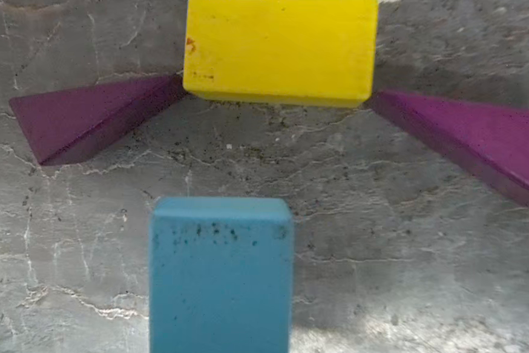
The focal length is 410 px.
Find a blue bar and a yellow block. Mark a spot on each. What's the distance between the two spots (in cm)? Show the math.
Blue bar: at (218, 241), depth ~ 7.9 cm
Yellow block: at (287, 50), depth ~ 12.7 cm
Offset across the image ~ 5.2 cm
Depth offset = 12.7 - 7.9 = 4.8 cm
Straight-line distance = sqrt(offset across the image**2 + depth offset**2) = sqrt(5.2**2 + 4.8**2) = 7.1 cm
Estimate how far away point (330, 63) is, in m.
0.125
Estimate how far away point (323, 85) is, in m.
0.125
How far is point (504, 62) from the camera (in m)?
0.142
